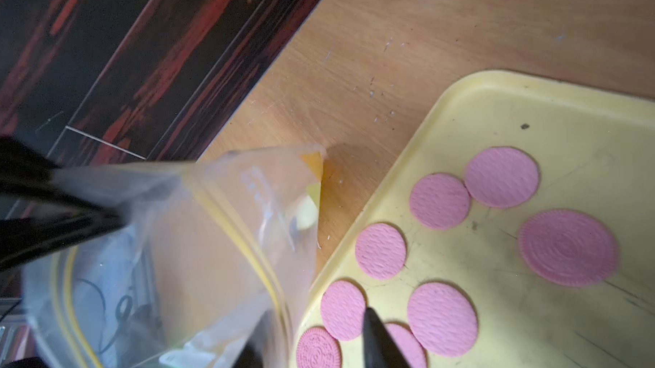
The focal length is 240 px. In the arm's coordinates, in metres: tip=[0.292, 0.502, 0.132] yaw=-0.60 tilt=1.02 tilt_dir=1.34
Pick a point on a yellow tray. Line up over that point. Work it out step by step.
Yellow tray: pixel (562, 119)
Going straight down, the gripper lands at: (392, 318)
Offset right in the image ≈ 0.134 m
Offset up in the image ≈ 0.117 m
Image right, in the arm's axes = (cos(yaw), sin(yaw)) = (cos(-0.60), sin(-0.60)) = (0.825, -0.565)
Image up, in the arm's axes = (-sin(yaw), cos(yaw)) = (0.565, 0.825)
Move = offset right × image right + offset up × image up = 0.134 × (0.825, -0.565) + 0.117 × (0.565, 0.825) = (0.177, 0.021) m
Goal = tip + move = (0.292, 0.502) + (0.177, 0.021) = (0.469, 0.523) m
Distance to move = √(0.177² + 0.021²) = 0.178 m
Lined up before the move (within 0.02 m)? 0.178 ≥ 0.02, so no
